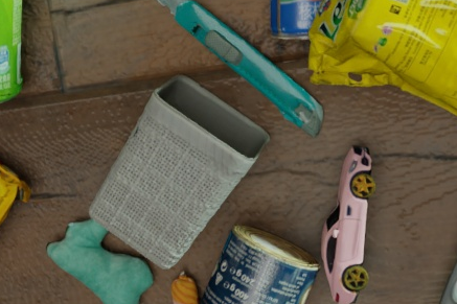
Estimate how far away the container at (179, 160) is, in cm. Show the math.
Opposite edges: (224, 101), (123, 242)
True size ~ 13.4 cm
Size in pixels = sqrt((224 - 123)**2 + (242 - 101)**2) = 173 px
Focal length ~ 960 px
Depth = focal length * true size / size in pixels = 960 * 13.4 / 173 = 74.4 cm
